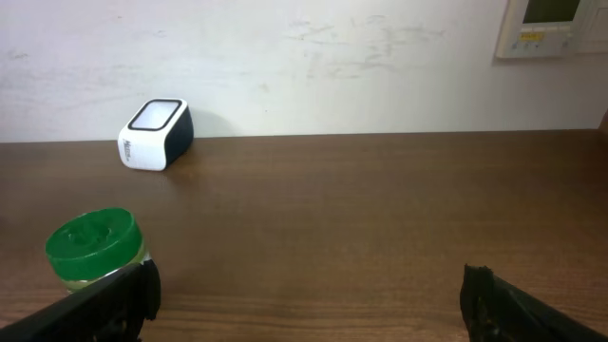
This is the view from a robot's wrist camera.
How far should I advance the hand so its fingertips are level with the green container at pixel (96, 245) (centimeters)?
About 12.2 cm along the axis.
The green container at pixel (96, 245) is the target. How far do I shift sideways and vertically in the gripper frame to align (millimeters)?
Go 162 mm to the left and 83 mm down.
